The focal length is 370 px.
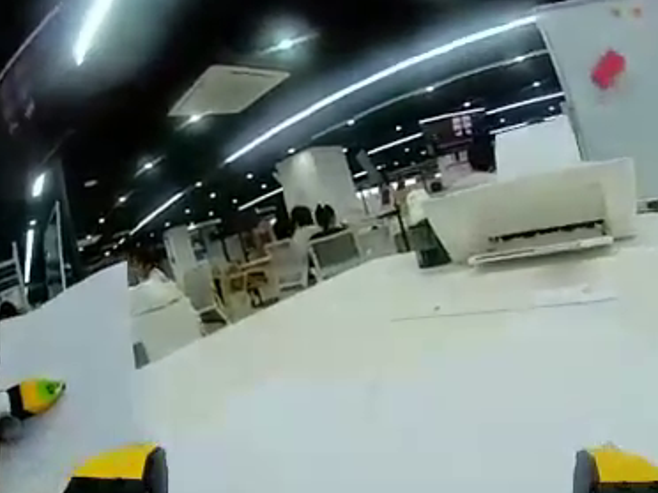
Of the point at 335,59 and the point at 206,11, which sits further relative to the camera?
the point at 335,59

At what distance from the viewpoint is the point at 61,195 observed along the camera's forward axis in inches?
29.28

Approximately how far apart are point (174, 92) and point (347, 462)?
12.219 feet

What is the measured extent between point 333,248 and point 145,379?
2.67 metres

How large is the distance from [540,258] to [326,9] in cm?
301.5

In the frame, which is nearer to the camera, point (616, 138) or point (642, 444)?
point (642, 444)

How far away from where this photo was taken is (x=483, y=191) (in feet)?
2.10

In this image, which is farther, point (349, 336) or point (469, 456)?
point (349, 336)

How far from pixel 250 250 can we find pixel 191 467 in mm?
5053

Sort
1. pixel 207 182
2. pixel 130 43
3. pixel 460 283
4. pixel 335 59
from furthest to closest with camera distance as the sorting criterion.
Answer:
pixel 207 182, pixel 335 59, pixel 130 43, pixel 460 283

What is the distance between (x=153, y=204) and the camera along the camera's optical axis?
5026 millimetres

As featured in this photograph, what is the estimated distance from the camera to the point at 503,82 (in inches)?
187.72

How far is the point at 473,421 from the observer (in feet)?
0.68

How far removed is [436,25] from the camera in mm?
3285

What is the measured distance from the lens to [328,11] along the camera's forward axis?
276.2 centimetres

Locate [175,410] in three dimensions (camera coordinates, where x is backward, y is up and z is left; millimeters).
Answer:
(-375, -183, 182)

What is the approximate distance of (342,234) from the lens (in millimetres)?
3152

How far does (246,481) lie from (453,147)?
312.6cm

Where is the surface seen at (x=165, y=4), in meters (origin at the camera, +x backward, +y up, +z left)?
(-2.028, 1.723, 1.184)

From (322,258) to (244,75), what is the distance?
71.89 inches

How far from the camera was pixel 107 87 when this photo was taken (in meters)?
2.64

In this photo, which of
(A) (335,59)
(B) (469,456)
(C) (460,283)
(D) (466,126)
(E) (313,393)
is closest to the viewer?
(B) (469,456)

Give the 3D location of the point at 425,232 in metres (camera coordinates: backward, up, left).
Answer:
(-0.791, 0.033, -0.208)
